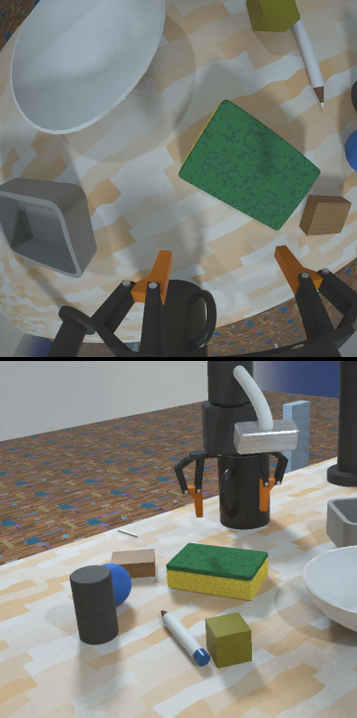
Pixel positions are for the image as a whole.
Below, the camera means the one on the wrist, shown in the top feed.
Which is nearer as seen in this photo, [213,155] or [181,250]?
[213,155]

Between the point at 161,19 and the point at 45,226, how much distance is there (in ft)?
0.896

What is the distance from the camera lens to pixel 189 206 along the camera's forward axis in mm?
188

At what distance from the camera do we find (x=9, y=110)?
174 mm

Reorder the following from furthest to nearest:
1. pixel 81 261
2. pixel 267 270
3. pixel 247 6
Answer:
pixel 267 270
pixel 81 261
pixel 247 6

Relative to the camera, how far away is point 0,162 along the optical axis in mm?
199

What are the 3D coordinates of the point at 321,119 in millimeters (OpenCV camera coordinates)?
(142, -61, 146)

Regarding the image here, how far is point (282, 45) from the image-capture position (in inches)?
5.07

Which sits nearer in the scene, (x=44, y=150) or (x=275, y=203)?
(x=275, y=203)

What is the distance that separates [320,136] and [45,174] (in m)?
0.312

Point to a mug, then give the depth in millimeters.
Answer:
[187, 320], 166 millimeters

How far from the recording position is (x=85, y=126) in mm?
126

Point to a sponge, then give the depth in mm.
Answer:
(248, 166), 138 mm

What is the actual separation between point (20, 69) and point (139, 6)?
13.1 centimetres

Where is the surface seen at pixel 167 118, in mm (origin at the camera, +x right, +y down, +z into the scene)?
(-10, -53, 163)

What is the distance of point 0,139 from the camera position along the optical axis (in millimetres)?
188

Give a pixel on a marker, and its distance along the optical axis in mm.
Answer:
(309, 59), 120 mm

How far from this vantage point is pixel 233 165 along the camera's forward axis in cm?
13.9

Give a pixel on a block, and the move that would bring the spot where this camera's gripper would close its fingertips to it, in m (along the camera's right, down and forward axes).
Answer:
(324, 215), offset (0.122, -0.014, 0.035)

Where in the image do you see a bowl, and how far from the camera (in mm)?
(81,58), 147 mm

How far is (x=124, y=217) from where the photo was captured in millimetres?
199

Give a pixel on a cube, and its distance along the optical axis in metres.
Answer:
(272, 15), 0.095 metres

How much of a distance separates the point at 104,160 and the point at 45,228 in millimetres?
151
